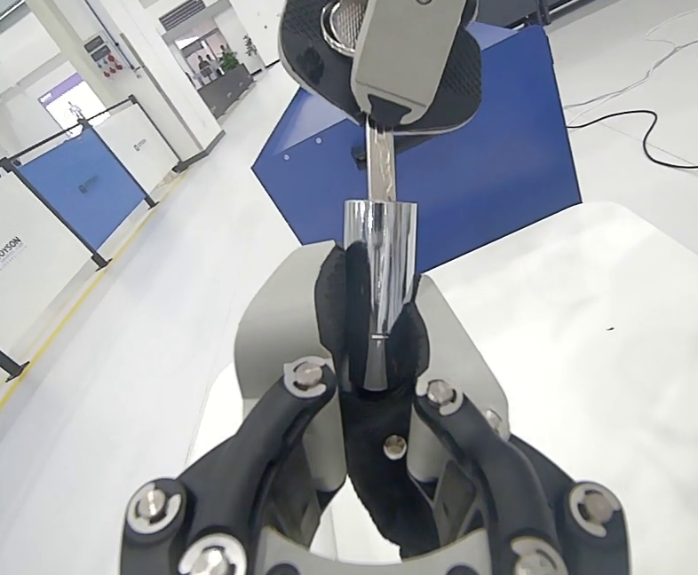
### The lock at 383,244: less than 16 centimeters from camera? (Y/N)
Y

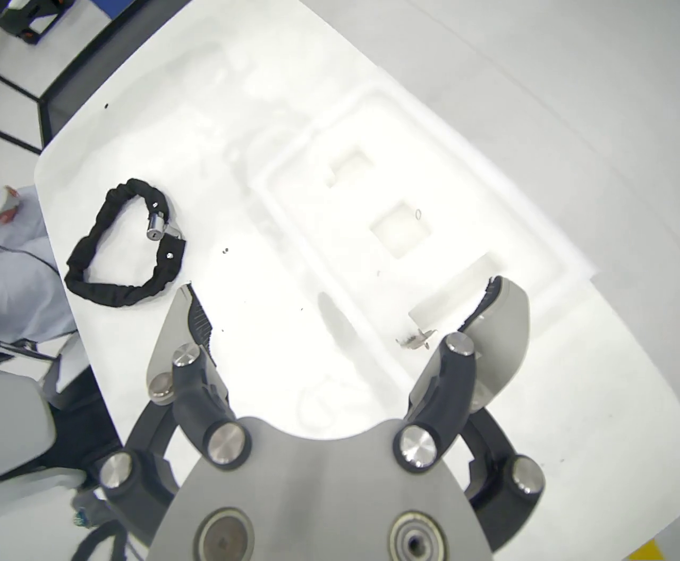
### The spot at pixel 224,366: less than 20 centimeters from camera? (Y/N)
N

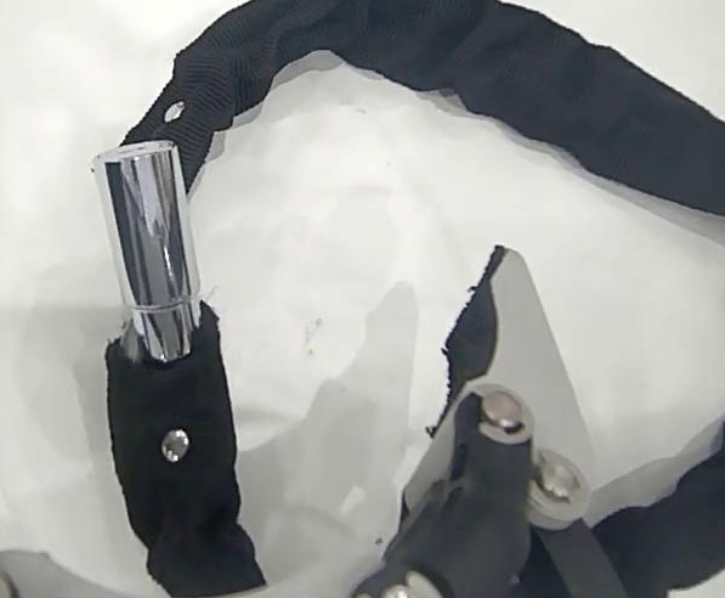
### The chrome lock barrel at 148,235: less than 8 centimeters from camera? (Y/N)
N

